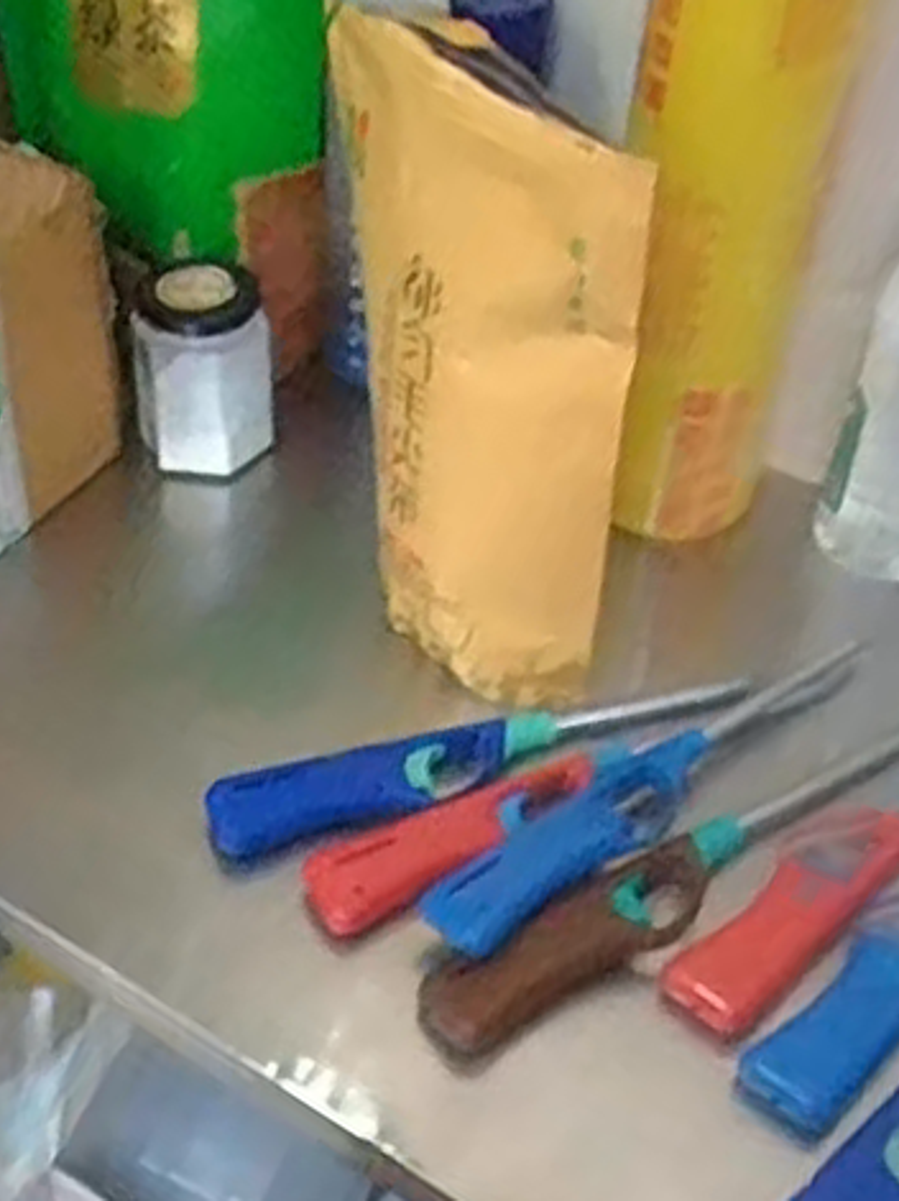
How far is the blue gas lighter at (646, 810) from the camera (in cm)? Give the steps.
Opposite edges: (437, 934), (859, 650)
True size ≈ 21.2 cm
Size in the image = sqrt((859 - 437)^2 + (934 - 650)^2) = 509 px
Focal length ≈ 1550 px
Depth = focal length * true size / size in the image = 1550 * 21.2 / 509 = 64.6 cm
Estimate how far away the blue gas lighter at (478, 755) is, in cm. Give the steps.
Opposite edges: (206, 826), (750, 690)
True size ≈ 24.1 cm
Size in the image = sqrt((750 - 206)^2 + (826 - 690)^2) = 561 px
Depth = focal length * true size / size in the image = 1550 * 24.1 / 561 = 66.6 cm
